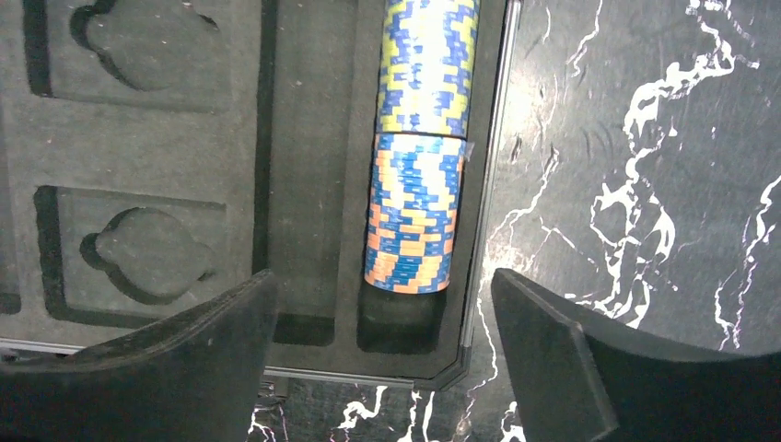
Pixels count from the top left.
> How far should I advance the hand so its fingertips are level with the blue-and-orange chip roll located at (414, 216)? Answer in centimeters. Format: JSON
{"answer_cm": 2.8}
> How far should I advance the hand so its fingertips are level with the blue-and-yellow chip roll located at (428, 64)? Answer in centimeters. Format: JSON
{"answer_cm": 6.6}
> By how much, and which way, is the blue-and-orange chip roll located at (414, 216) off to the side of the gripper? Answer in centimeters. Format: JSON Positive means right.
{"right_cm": 1.2}
